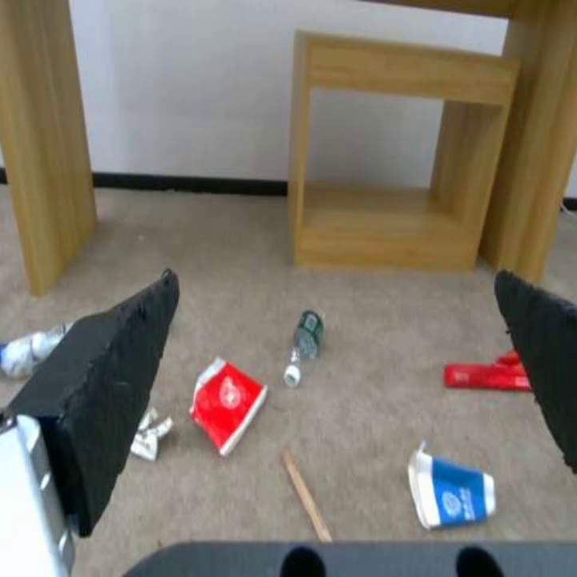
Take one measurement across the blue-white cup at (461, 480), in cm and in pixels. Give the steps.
Physical size: about 12.8 cm
Edge pixels: (409, 487), (492, 477)
Size in pixels = sqrt((492 - 409)^2 + (487 - 477)^2) = 84 px
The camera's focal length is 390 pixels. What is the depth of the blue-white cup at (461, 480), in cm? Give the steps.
Depth = focal length * physical size / size in pixels = 390 * 12.8 / 84 = 59.4 cm
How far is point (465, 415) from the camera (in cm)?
76.7
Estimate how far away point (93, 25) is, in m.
1.303
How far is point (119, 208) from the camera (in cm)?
134.3
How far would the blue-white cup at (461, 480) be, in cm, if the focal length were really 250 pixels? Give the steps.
Depth = focal length * physical size / size in pixels = 250 * 12.8 / 84 = 38.1 cm
